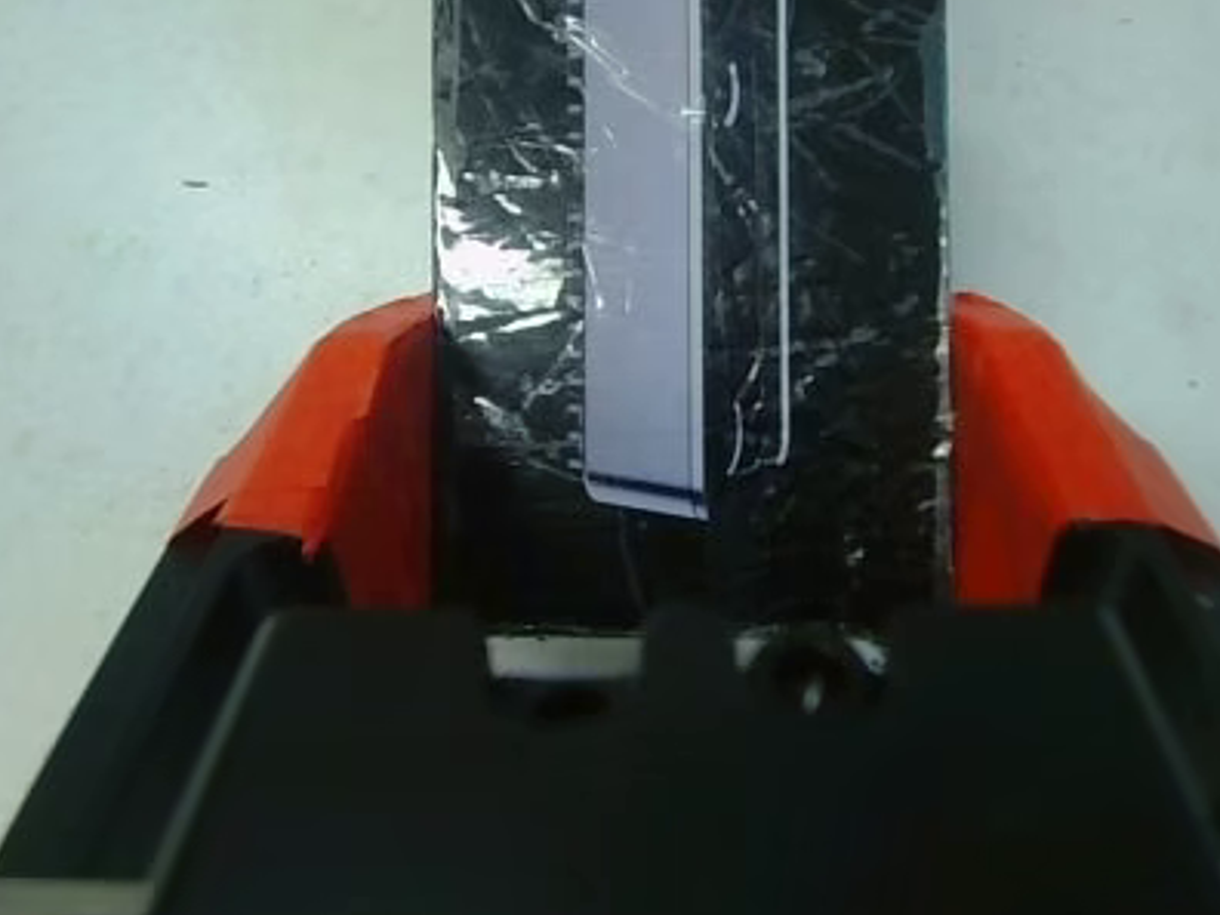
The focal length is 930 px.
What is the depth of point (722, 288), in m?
0.11
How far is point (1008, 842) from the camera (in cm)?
4.7
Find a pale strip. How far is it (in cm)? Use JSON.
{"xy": [639, 97], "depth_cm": 11.0}
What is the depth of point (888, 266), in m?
0.11
